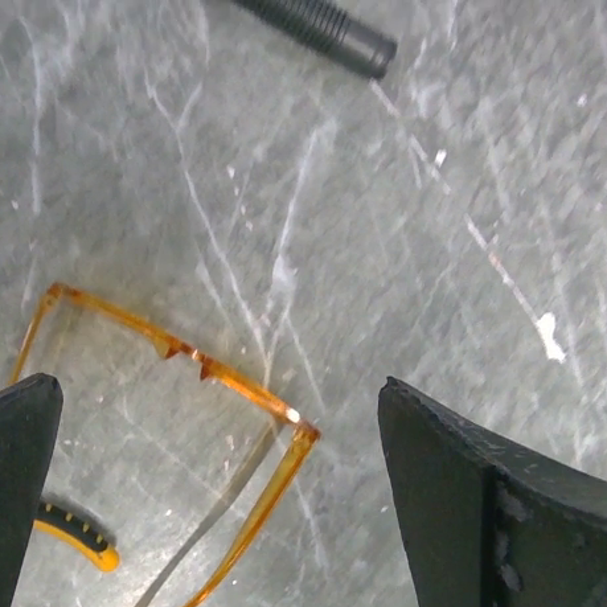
- How far do the fingertips need to slide left or right to match up with the black ribbed hose? (Unit: inches)
- 3.0 inches right.
- Estimate depth: the black ribbed hose. (Unit: inches)
- 12.0 inches.
